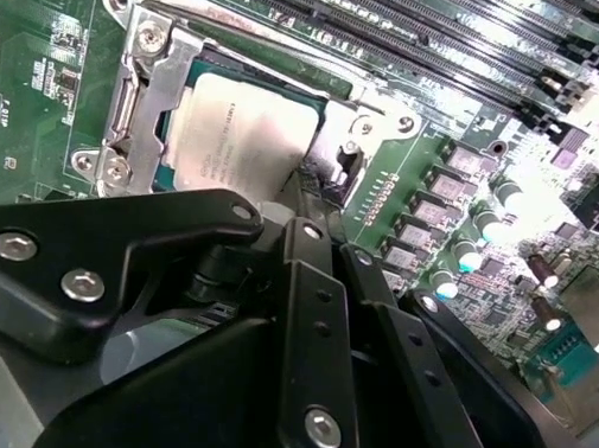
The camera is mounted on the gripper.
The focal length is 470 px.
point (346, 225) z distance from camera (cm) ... 17.3
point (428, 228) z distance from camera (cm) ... 16.7
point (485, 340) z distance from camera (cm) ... 20.2
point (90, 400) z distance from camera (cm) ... 5.9
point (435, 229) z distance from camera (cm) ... 17.2
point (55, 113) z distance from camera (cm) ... 15.1
